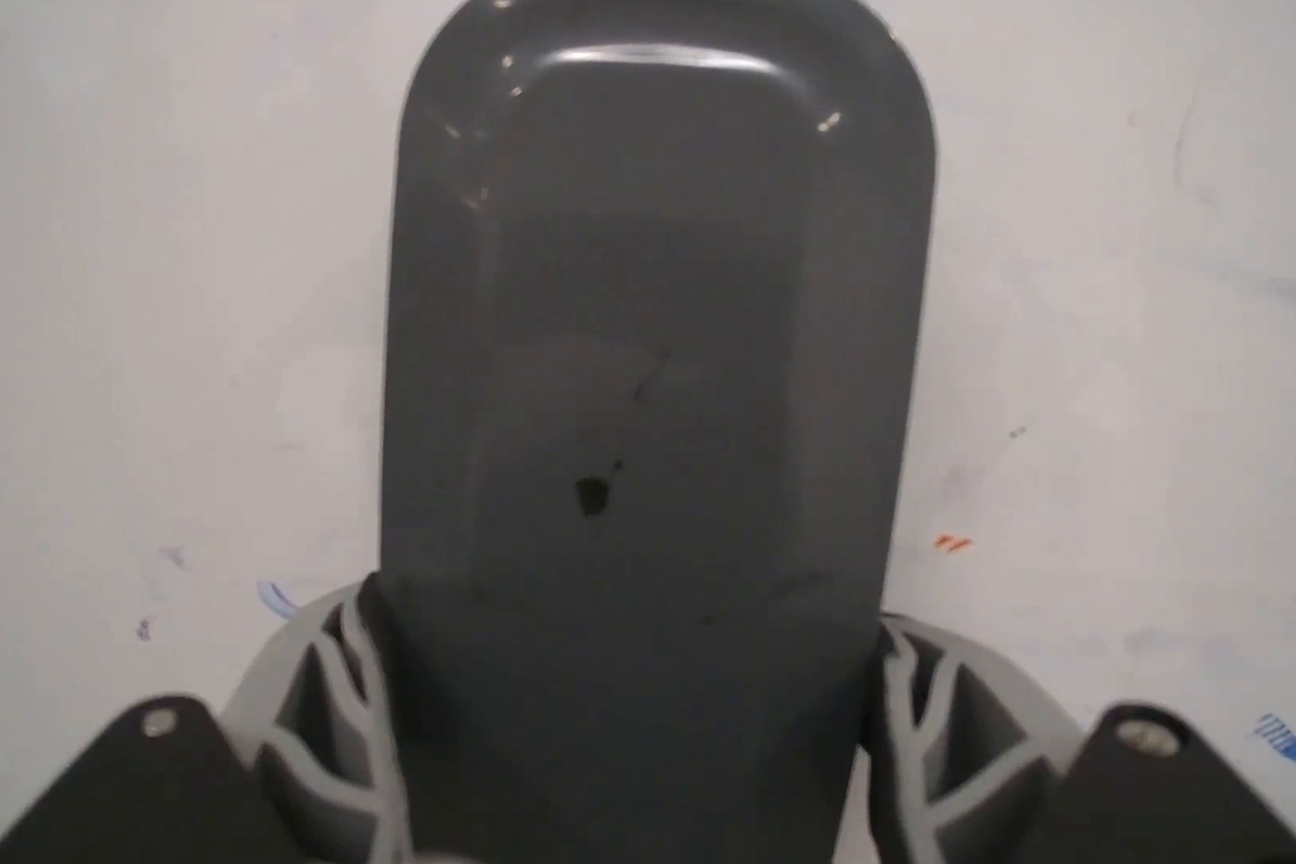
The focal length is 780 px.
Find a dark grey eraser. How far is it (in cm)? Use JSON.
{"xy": [650, 370], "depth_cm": 8.6}
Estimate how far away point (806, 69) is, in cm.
7.7
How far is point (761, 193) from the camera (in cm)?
8.0
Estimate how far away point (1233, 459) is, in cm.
9.7
